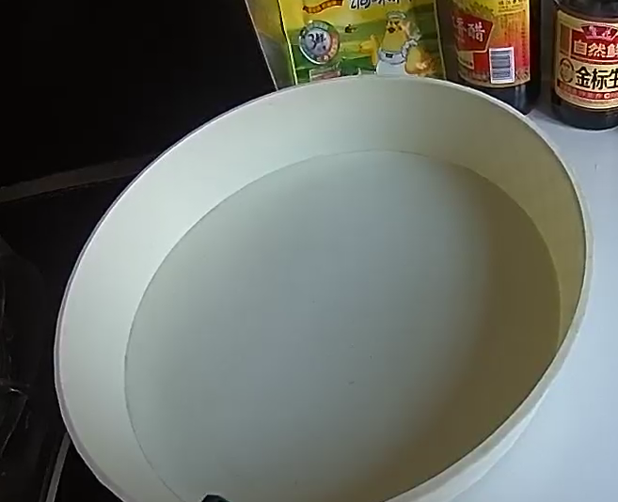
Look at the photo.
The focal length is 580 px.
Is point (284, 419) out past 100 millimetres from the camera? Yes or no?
Yes.
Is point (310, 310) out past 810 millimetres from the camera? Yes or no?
No.
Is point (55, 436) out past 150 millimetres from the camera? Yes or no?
Yes.
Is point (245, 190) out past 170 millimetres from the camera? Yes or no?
Yes.
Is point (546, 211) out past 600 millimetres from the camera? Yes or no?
No.
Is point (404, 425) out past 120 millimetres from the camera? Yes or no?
Yes.
